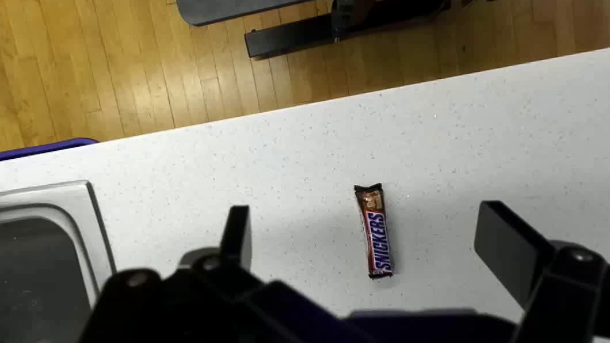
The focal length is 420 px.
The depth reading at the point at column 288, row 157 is 0.52 m.
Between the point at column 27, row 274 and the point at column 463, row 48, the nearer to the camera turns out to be the point at column 27, row 274.
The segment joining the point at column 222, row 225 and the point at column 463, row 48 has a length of 1.09 m.
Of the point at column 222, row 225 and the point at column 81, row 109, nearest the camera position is the point at column 222, row 225.
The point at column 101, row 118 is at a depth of 1.38 m.
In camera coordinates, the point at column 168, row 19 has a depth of 1.33 m.
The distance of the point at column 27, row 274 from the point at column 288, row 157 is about 0.51 m.
